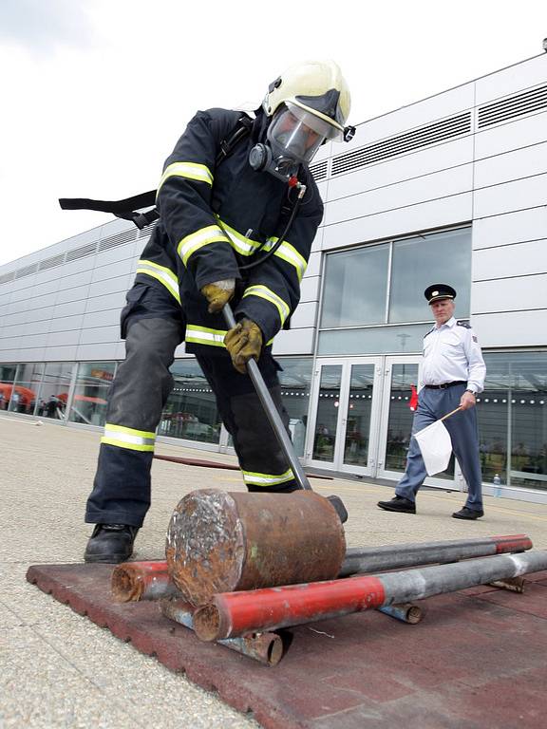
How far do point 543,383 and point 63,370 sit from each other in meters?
17.0

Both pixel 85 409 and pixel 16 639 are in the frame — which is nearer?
pixel 16 639

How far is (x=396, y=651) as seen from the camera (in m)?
1.08

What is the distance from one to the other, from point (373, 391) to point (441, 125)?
5.79 metres

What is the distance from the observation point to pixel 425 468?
432 centimetres

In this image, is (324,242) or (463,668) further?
(324,242)

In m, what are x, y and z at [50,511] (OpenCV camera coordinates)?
(-1.03, 0.68, 2.37)

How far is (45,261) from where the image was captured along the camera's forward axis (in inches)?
944

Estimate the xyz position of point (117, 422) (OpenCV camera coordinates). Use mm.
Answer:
(-529, 198, 1734)

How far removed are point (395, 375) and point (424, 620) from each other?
8712 mm

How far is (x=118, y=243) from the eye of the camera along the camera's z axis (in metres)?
19.4

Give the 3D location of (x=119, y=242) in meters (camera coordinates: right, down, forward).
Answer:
(-5.84, -4.62, 19.38)

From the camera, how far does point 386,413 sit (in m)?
9.69

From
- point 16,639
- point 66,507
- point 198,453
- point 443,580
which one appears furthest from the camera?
point 198,453

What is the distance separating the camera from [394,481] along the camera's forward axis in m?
9.27

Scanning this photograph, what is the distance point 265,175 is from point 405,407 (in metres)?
7.95

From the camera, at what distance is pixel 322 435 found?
10625 millimetres

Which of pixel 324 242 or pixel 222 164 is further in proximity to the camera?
pixel 324 242

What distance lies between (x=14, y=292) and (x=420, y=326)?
2229 centimetres

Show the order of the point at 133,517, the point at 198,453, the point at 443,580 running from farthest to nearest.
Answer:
1. the point at 198,453
2. the point at 133,517
3. the point at 443,580

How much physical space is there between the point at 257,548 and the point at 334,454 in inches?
373

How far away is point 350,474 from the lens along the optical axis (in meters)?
9.88

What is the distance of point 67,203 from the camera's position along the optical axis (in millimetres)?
2566
